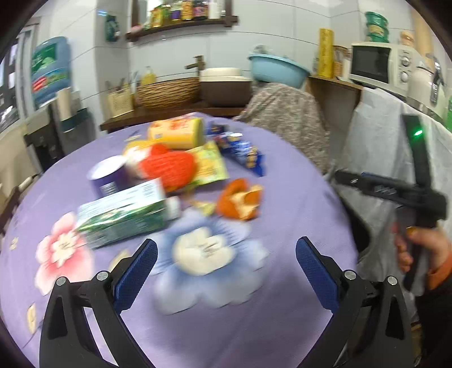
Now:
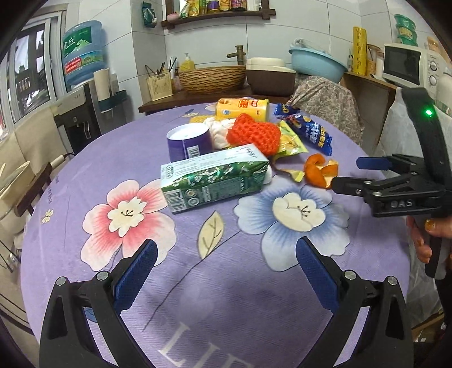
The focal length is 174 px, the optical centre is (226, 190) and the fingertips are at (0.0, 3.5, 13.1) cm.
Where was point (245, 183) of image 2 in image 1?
[147, 222]
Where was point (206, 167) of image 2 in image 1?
[108, 209]
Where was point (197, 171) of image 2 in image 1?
[101, 213]
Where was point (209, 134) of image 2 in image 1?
[126, 168]
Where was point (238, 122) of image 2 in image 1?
[150, 154]
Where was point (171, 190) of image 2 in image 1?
[83, 231]
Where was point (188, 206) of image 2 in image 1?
[101, 244]
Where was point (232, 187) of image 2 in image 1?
[133, 227]
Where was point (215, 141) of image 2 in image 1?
[138, 172]
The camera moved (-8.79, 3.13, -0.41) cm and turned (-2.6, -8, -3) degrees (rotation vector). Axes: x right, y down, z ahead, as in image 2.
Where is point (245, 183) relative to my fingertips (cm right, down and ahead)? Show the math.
In image 1: (147, 222)
Lens distortion: too large to triangulate
Depth ≈ 19.3 cm
Right of the camera = (x − centre x) × depth / focal length = (245 − 226) × 19.3 / 174 = 2.1 cm
Down from the camera = (y − centre y) × depth / focal length = (183 − 190) × 19.3 / 174 = -0.8 cm
From the fingertips = (right, down, depth) − fingertips = (2.1, -0.8, 19.3) − (0.0, 3.5, 13.1) = (2.1, -4.3, 6.2) cm
If I closed now, would that point be between the fingertips? no
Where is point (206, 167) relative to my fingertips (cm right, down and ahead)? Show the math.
In image 1: (108, 209)
Lens distortion: too large to triangulate
Depth ≈ 17.9 cm
Right of the camera = (x − centre x) × depth / focal length = (206 − 226) × 17.9 / 174 = -2.1 cm
Down from the camera = (y − centre y) × depth / focal length = (167 − 190) × 17.9 / 174 = -2.4 cm
From the fingertips = (right, down, depth) − fingertips = (-2.1, -2.4, 17.9) − (0.0, 3.5, 13.1) = (-2.1, -5.9, 4.8) cm
If I closed now, would that point be between the fingertips? no
